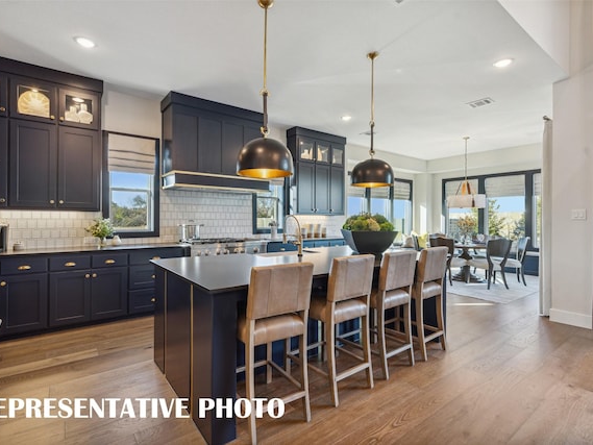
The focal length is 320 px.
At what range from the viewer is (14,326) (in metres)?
3.12

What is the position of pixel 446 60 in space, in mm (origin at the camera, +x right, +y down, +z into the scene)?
(1560, -1688, 3432)

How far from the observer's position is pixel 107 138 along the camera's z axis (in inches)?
163

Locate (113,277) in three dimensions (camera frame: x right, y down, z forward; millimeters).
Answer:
(-2145, 643, 3685)

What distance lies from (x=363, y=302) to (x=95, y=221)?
11.6 feet

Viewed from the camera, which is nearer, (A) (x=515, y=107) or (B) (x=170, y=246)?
(B) (x=170, y=246)

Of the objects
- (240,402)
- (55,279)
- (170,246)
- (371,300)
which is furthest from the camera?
(170,246)

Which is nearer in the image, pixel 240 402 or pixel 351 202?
pixel 240 402

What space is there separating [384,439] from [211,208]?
13.0 ft

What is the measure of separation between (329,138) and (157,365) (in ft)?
16.4

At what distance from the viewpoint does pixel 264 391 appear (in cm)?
231

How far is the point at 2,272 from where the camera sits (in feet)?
9.97

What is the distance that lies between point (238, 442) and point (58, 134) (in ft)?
12.3

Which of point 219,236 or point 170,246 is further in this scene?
point 219,236

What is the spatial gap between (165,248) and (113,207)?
0.96 m

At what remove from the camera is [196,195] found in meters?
4.89

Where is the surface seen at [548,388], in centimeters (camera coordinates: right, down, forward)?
(184, 121, 244)

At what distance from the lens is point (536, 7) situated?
3110 millimetres

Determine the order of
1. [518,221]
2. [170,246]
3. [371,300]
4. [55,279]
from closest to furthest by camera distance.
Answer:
[371,300] → [55,279] → [170,246] → [518,221]

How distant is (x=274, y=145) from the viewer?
96.2 inches

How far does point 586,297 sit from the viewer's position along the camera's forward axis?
3894 millimetres

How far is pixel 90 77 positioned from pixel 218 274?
10.9 feet

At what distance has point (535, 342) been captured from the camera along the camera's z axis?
335cm
